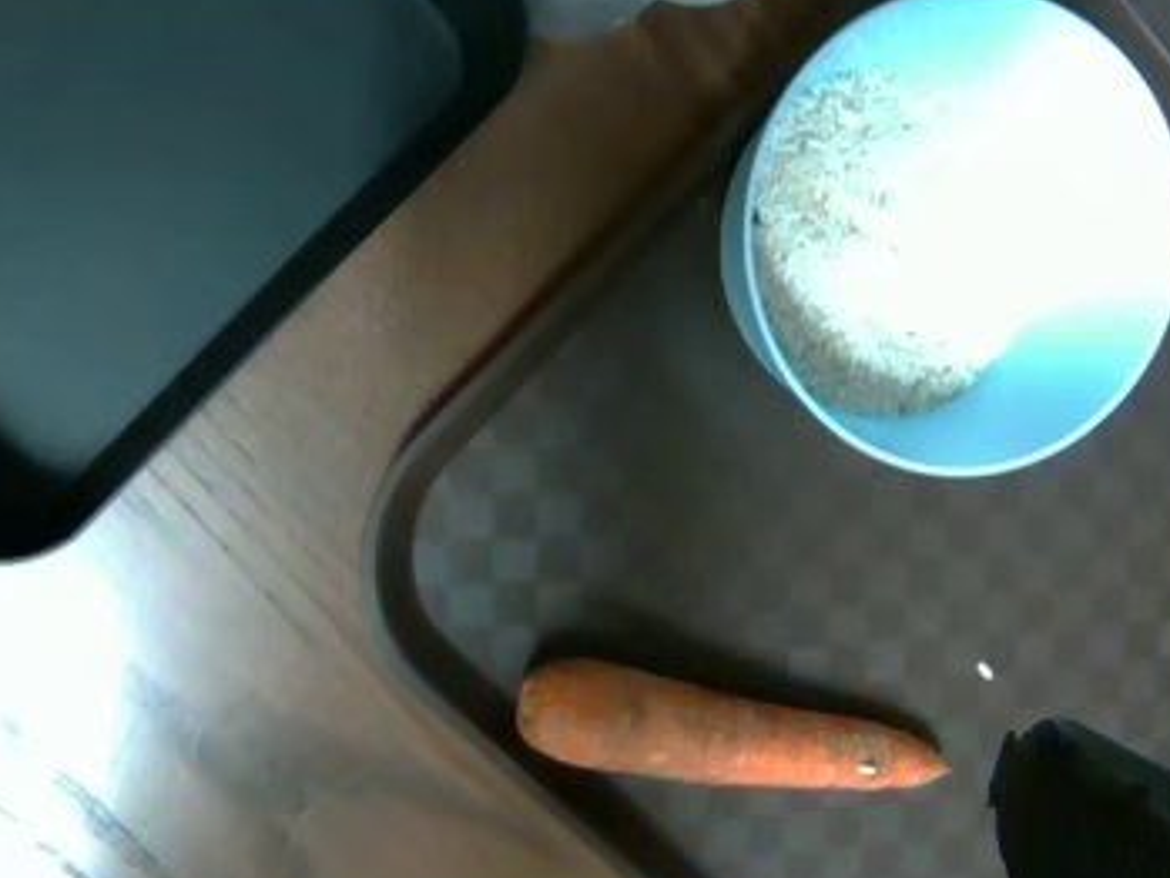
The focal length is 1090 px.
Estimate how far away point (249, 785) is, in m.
0.299
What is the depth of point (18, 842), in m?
0.290
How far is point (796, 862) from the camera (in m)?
0.325
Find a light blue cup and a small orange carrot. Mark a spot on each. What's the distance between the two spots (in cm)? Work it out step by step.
Light blue cup: at (973, 41), depth ≈ 28.2 cm
Small orange carrot: at (615, 718), depth ≈ 28.3 cm
Gap across the image ≈ 20.0 cm
Depth gap = 28.3 - 28.2 = 0.1 cm
Straight-line distance = √(gap across the image² + depth gap²) = √(20.0² + 0.1²) = 20.0 cm
